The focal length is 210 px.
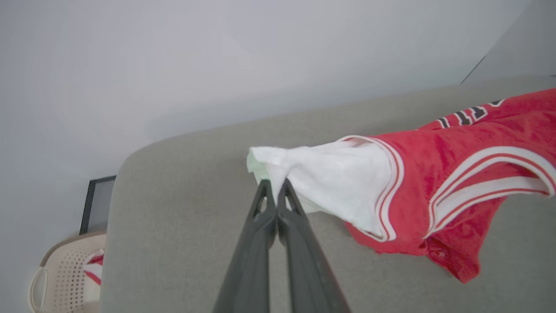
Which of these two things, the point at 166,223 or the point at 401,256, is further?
the point at 166,223

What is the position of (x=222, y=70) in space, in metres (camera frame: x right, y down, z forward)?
(-0.117, -0.175, 0.462)

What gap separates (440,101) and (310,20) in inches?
12.52

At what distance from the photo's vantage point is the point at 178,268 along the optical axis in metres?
0.335

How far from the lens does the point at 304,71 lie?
1.663 feet

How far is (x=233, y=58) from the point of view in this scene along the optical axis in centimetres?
43.9

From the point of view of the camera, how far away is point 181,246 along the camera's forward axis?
353 millimetres

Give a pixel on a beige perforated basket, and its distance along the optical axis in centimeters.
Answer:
(65, 274), 60.2 centimeters

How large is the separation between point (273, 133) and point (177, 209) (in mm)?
241

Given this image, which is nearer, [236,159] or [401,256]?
[401,256]

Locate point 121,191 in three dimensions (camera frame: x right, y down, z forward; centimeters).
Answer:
(-31.6, 8.1, 42.7)

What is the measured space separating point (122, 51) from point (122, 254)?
36.0cm

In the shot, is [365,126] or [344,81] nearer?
[365,126]

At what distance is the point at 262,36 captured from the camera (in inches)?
16.05

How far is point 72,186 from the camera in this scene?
702 millimetres

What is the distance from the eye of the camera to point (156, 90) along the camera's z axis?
1.544 ft

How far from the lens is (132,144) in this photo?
0.630 meters

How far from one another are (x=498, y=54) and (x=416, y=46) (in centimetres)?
27.0
